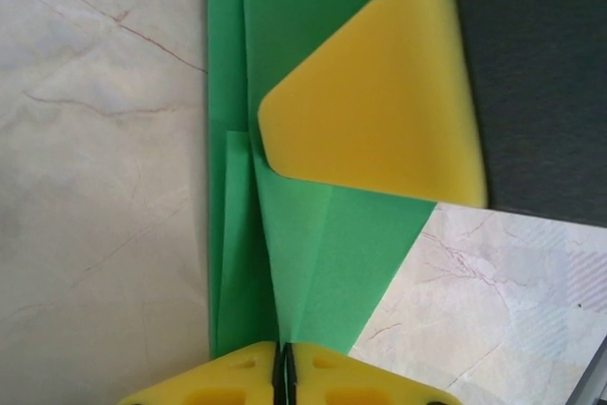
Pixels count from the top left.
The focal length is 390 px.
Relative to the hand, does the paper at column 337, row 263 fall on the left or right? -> right
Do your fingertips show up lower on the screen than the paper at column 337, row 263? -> yes
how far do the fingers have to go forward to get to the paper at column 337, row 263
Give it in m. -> 0.027
